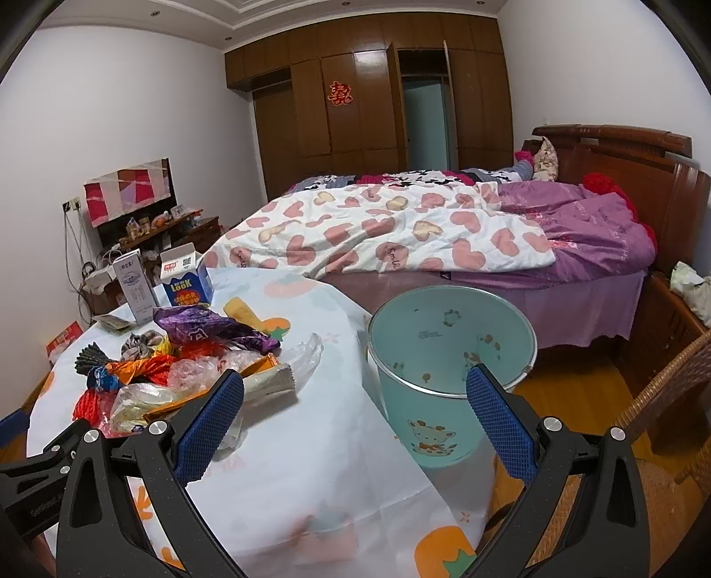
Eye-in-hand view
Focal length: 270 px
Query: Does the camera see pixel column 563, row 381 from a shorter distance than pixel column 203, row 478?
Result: No
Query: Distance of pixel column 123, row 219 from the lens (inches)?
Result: ~61.3 inches
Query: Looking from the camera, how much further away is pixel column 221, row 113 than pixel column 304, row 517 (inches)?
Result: ~104.0 inches
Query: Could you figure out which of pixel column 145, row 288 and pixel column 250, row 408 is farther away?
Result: Pixel column 145, row 288
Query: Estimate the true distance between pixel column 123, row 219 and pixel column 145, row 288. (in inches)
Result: ~76.1 inches
